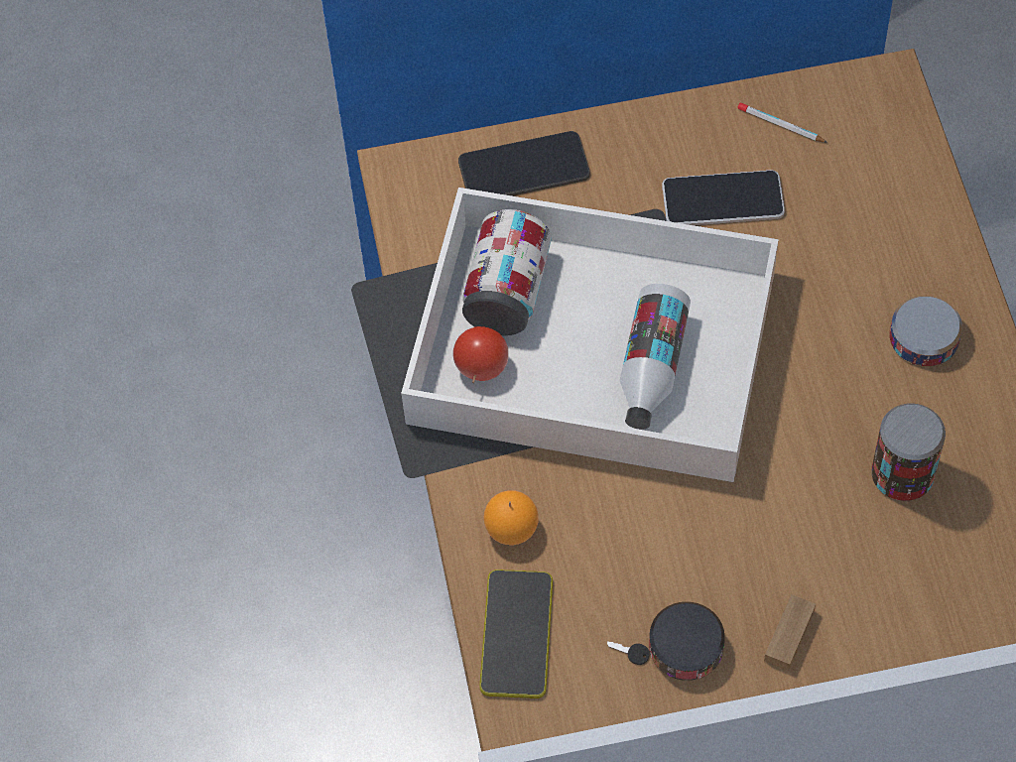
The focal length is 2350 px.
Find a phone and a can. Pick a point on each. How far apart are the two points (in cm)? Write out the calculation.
Phone: at (516, 634), depth ≈ 268.5 cm
Can: at (687, 640), depth ≈ 264.5 cm
Gap in the image plane ≈ 19.2 cm
Depth gap = 268.5 − 264.5 = 4.0 cm
Straight-line distance = √(gap in the image plane² + depth gap²) = √(19.2² + 4.0²) = 19.6 cm
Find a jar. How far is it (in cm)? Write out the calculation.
Location: (506, 271)
Edge pixels: (491, 329), (522, 212)
Apparent size = √((522 − 491)² + (329 − 212)²) = 121 px
True size ≈ 14.8 cm
Distance from the camera = focal length × true size ÷ apparent size = 2350 × 14.8 ÷ 121 = 287.4 cm
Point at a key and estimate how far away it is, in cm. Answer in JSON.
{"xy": [633, 652], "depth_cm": 267.4}
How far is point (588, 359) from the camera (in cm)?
287.0
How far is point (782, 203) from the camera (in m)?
2.969
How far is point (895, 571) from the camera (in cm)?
271.8
